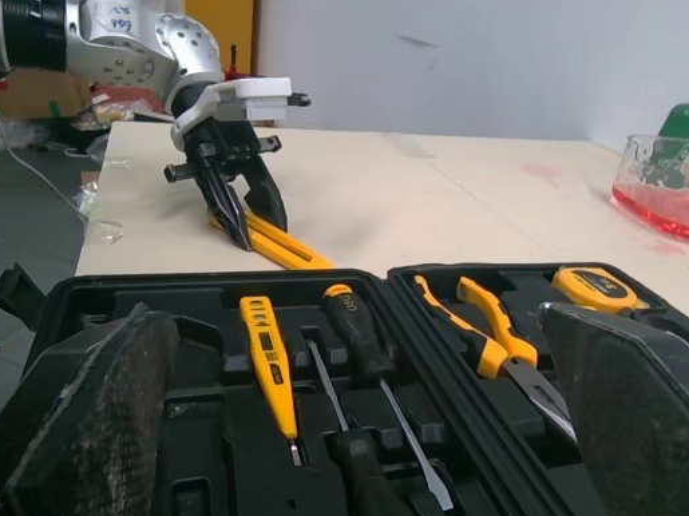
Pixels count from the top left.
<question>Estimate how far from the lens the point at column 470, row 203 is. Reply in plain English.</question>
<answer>565 millimetres.</answer>
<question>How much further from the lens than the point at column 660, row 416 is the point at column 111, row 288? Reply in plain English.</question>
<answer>Roughly 224 millimetres farther from the camera.</answer>
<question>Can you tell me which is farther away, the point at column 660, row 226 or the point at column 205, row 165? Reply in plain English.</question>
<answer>That would be the point at column 660, row 226.</answer>
